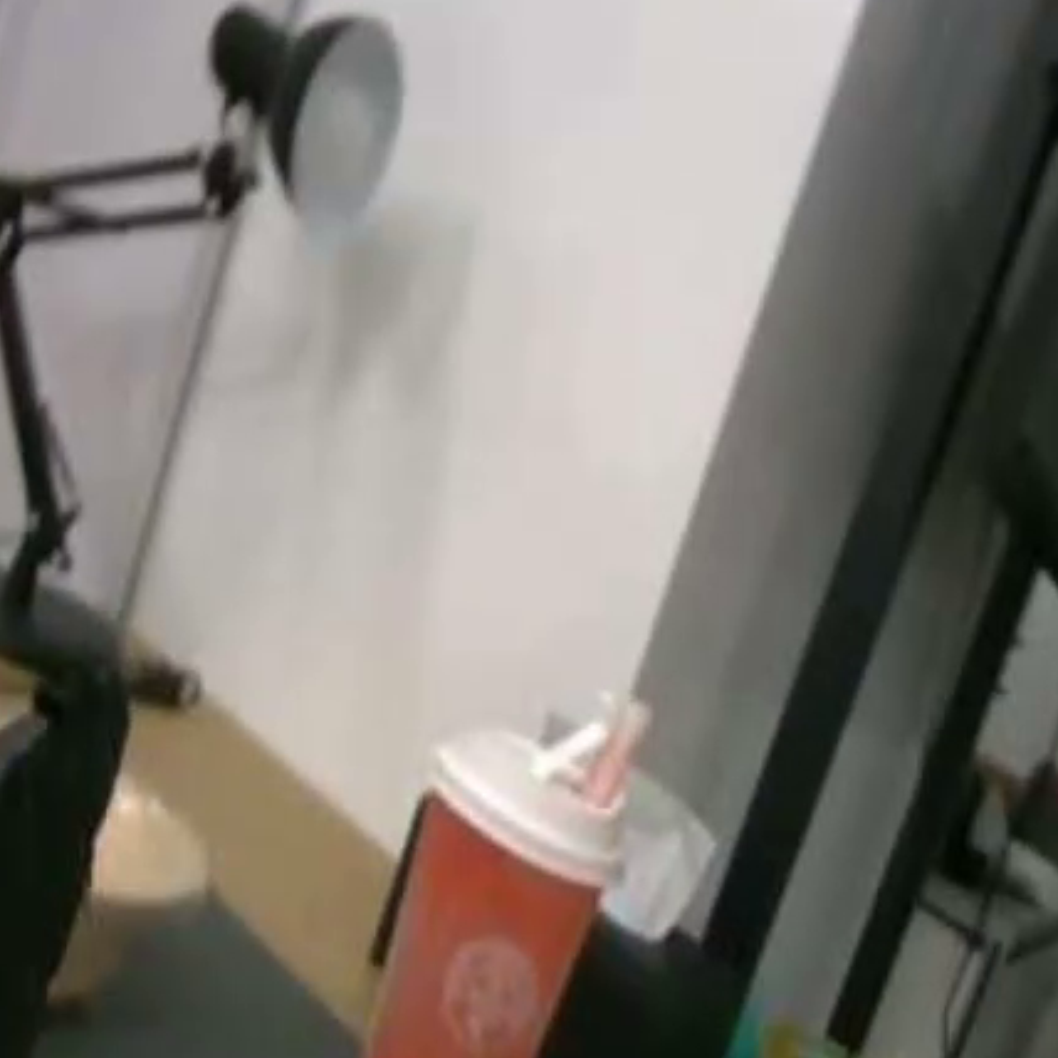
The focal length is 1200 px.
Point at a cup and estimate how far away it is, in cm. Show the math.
Location: (517, 854)
Endpoints: (377, 1015), (536, 1052)
Size in pixels = √((536 - 377)² + (1052 - 1015)²) = 163 px
Real size ≈ 6.7 cm
Depth = focal length × real size / size in pixels = 1200 × 6.7 / 163 = 49.3 cm
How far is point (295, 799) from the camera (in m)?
0.995
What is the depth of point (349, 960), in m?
0.803
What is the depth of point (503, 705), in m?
0.952
